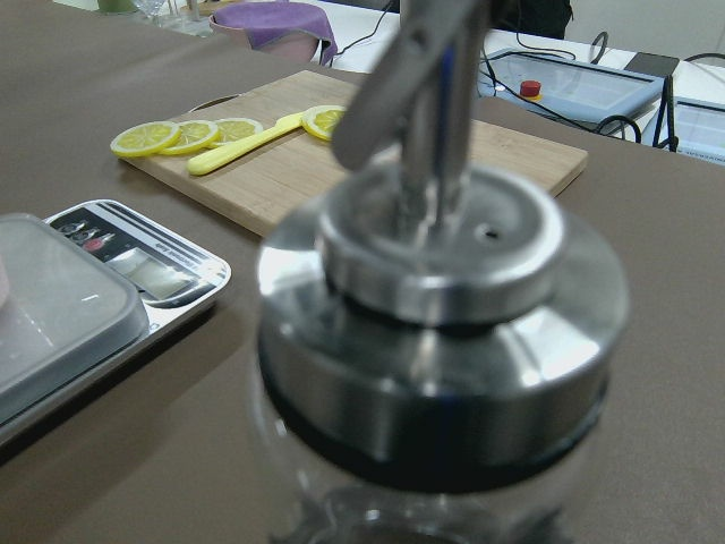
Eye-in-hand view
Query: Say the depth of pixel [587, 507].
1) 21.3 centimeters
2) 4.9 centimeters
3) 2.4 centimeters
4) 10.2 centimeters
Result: 1
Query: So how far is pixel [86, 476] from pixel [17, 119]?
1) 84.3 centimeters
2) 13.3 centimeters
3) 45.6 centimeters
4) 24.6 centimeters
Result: 3
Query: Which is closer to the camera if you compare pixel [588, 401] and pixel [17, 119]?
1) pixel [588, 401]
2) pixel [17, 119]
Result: 1
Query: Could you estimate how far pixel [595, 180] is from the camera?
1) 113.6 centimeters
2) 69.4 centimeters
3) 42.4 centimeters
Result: 3
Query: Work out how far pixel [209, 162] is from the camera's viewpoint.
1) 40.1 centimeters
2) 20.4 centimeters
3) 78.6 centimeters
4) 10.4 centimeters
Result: 1
